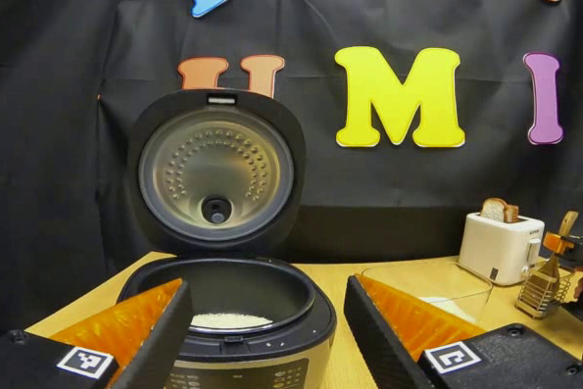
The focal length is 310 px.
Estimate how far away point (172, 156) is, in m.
0.361
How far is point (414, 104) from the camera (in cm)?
71.6
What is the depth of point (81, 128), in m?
0.828
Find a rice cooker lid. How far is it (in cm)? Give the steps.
Location: (215, 162)
Endpoints: (127, 171), (303, 171)
Size in the image = 303 - 127 = 176 px
True size ≈ 21.9 cm
Depth = focal length × true size / size in the image = 310 × 21.9 / 176 = 38.6 cm
